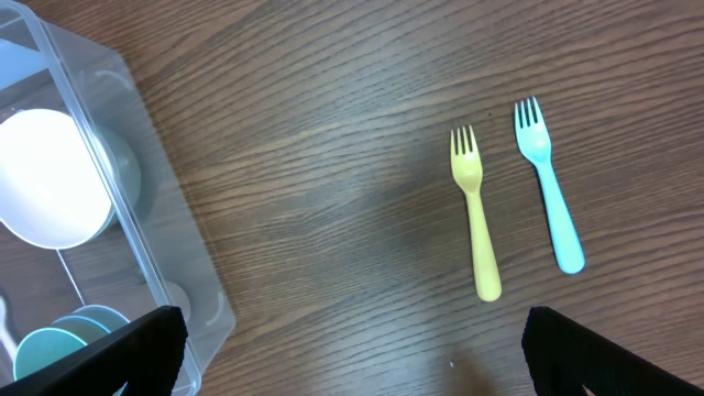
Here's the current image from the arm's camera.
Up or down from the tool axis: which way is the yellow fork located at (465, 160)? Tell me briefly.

The gripper should go down.

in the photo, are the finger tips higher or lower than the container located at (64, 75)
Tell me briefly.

In the photo, the finger tips appear lower than the container located at (64, 75).

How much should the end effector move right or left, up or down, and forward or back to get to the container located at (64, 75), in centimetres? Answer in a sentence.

Your fingertips get to the container located at (64, 75) if you move the hand 19.7cm to the left, 4.6cm up and 18.3cm forward.

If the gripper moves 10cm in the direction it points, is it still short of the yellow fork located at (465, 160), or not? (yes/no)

yes

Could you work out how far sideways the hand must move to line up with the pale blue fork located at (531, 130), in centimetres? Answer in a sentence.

The lateral move that lines the hand up with the pale blue fork located at (531, 130) is 15.2cm to the right.

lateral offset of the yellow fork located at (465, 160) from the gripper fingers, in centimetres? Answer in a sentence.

The horizontal offset in the image from the tool tip to the yellow fork located at (465, 160) is 10.0cm to the right.

